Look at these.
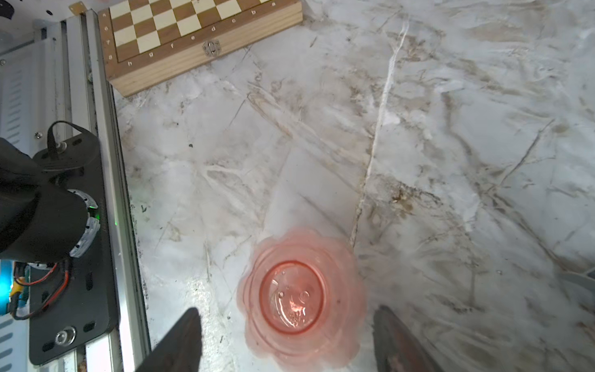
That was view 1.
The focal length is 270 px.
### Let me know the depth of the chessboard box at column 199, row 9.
About 317 mm

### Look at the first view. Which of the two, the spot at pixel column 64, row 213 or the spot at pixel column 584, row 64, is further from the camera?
The spot at pixel column 584, row 64

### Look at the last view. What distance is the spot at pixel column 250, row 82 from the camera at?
About 310 mm

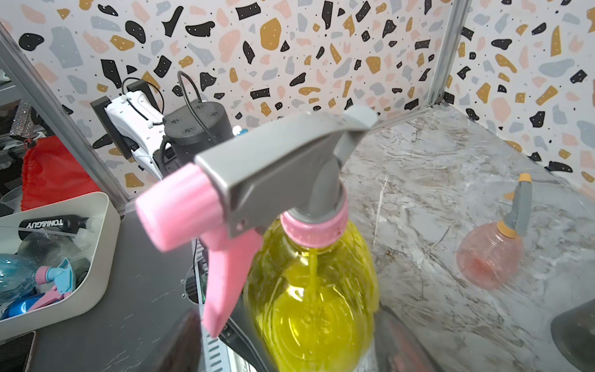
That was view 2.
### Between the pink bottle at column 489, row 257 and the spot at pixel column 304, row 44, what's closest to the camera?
The pink bottle at column 489, row 257

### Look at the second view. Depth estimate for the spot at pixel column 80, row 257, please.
About 555 mm

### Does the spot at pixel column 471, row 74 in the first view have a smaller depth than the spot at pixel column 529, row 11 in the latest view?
Yep

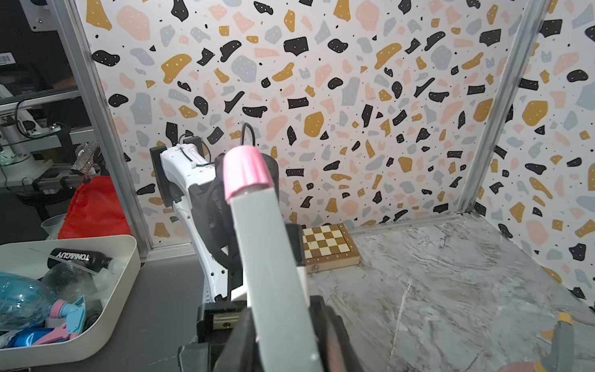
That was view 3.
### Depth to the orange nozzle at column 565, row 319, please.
About 410 mm

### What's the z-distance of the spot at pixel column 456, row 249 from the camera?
About 779 mm

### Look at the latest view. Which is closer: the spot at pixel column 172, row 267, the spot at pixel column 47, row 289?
The spot at pixel column 47, row 289

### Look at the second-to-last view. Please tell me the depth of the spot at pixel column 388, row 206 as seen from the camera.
About 645 mm

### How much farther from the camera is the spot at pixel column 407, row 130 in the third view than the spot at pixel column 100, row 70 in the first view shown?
442 mm

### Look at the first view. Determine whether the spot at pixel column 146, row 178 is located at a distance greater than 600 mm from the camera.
Nope

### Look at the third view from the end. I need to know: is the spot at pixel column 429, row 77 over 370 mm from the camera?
Nope

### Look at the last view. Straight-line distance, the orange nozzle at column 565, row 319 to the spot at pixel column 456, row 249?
About 374 mm

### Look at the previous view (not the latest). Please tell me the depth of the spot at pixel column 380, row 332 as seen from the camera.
About 95 mm

